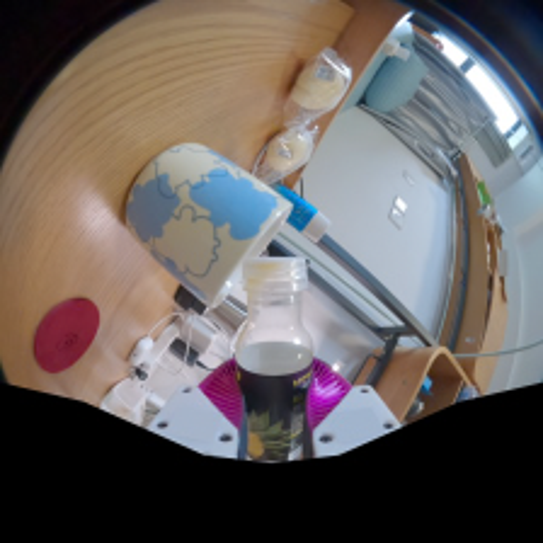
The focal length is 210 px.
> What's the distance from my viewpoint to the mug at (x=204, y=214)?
9.0 cm
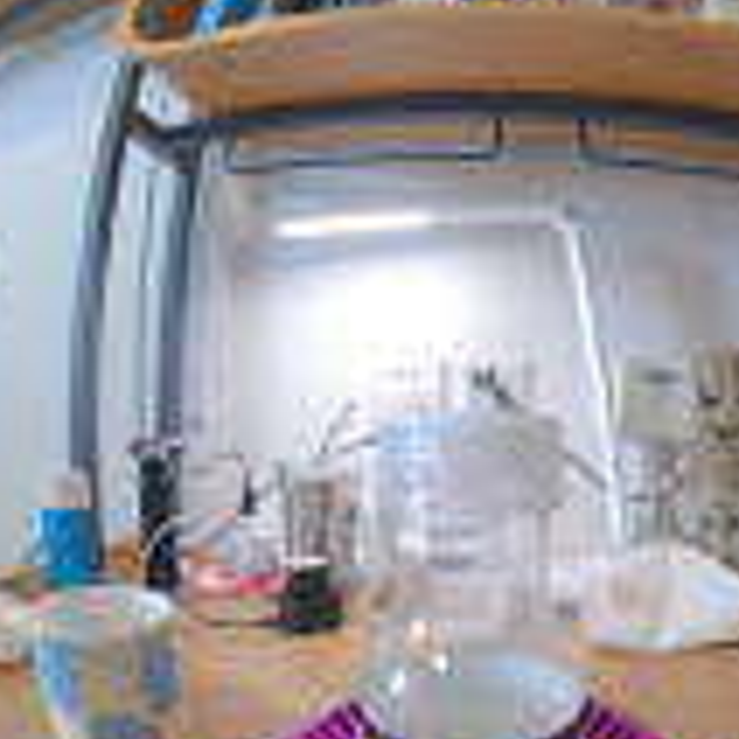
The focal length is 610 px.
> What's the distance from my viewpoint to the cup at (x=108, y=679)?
23.9 cm
